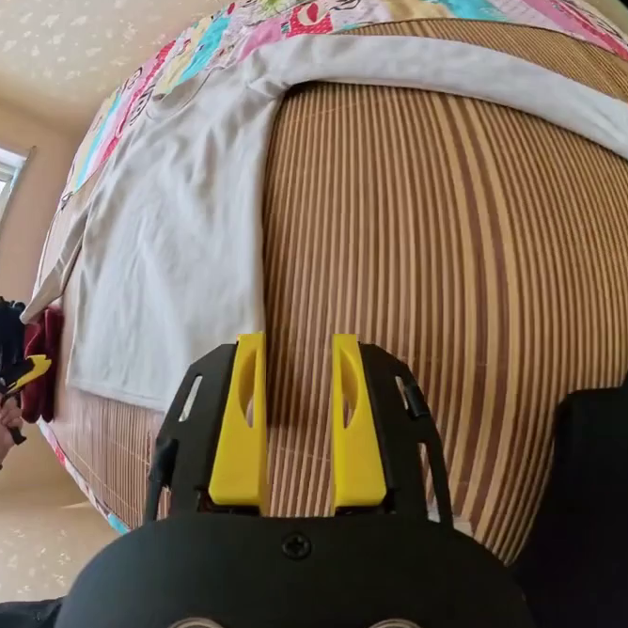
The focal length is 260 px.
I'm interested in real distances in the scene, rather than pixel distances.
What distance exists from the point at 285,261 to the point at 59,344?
27.95 inches

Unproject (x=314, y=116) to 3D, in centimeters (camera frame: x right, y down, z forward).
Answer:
(0.4, -23.4, 26.3)

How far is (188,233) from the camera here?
294 millimetres

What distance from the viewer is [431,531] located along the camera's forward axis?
42 millimetres

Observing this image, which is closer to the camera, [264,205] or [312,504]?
[312,504]

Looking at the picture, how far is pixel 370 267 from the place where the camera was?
20.3cm

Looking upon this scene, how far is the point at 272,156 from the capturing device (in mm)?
274

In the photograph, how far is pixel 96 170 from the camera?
0.613m

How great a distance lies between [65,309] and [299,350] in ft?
2.291

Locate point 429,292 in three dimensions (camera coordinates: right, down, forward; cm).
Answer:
(8.2, -1.6, 17.8)

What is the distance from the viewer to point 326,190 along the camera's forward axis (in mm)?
233

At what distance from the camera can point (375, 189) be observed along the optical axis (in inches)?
8.43

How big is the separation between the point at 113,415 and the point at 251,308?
31.4 cm

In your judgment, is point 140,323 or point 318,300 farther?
point 140,323

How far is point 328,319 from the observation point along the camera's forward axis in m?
0.208

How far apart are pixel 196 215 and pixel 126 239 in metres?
0.187

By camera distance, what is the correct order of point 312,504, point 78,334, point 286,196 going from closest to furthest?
1. point 312,504
2. point 286,196
3. point 78,334

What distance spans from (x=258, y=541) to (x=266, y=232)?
0.822ft

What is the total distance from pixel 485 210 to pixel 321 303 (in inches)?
5.97

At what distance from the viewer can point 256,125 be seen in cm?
28.7

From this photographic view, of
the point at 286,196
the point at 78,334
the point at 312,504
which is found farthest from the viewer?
the point at 78,334

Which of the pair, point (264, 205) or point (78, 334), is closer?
point (264, 205)

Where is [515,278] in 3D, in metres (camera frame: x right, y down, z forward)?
(0.144, -0.028, 0.157)
